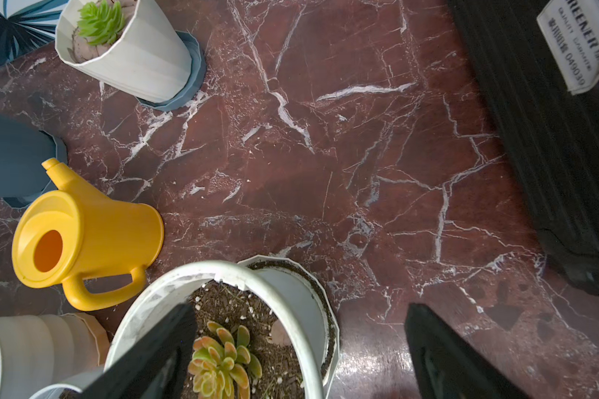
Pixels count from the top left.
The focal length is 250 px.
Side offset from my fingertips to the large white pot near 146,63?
For the large white pot near 146,63: 205 mm left.
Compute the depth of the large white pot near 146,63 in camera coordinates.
Looks like 329 mm.
